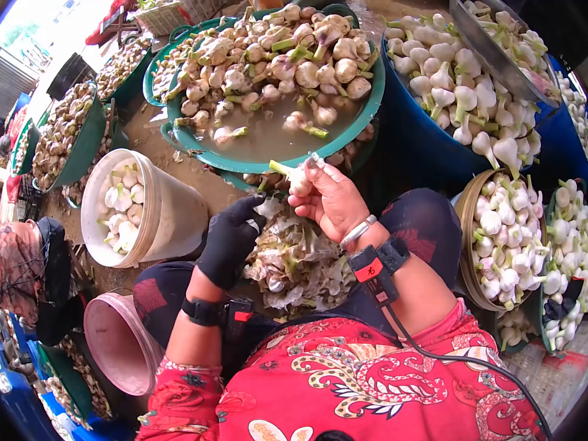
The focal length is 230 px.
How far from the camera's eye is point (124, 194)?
480 millimetres

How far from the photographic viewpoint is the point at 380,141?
63.6cm

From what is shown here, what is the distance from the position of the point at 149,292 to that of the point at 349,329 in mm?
327

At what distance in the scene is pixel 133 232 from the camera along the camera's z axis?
19.24 inches

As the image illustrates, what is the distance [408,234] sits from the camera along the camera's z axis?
0.924 ft

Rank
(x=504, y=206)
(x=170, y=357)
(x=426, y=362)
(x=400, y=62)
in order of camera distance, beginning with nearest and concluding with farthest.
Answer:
(x=426, y=362)
(x=170, y=357)
(x=504, y=206)
(x=400, y=62)

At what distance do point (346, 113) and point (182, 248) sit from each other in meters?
0.577

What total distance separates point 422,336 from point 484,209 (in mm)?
276

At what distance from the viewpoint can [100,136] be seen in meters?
0.656

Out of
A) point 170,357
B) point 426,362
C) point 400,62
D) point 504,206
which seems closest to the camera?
point 426,362

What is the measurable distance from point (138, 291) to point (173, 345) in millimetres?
127

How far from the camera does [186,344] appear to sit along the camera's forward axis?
0.248m

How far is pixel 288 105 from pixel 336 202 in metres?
0.319

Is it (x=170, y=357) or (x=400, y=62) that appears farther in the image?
(x=400, y=62)

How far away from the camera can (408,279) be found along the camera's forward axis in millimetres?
236

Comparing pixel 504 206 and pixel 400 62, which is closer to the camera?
pixel 504 206

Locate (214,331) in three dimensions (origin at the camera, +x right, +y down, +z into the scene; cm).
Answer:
(-11.1, 15.8, 27.8)

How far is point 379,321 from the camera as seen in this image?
31.9 cm

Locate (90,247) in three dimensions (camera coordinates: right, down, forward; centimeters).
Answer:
(-57.7, 8.4, 44.3)

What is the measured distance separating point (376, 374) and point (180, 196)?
2.069 feet

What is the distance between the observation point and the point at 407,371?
0.161 meters

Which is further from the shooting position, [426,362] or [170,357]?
[170,357]

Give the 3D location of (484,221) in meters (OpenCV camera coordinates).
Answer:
(0.349, 0.006, 0.303)
